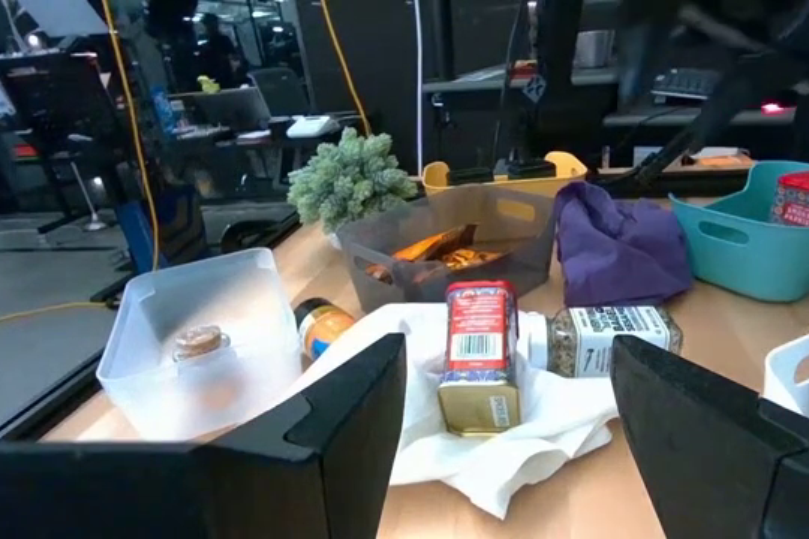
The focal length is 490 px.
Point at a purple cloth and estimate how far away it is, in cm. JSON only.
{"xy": [614, 246], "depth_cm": 43.0}
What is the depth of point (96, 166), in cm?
239.2
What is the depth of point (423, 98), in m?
1.18
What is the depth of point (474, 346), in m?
0.29
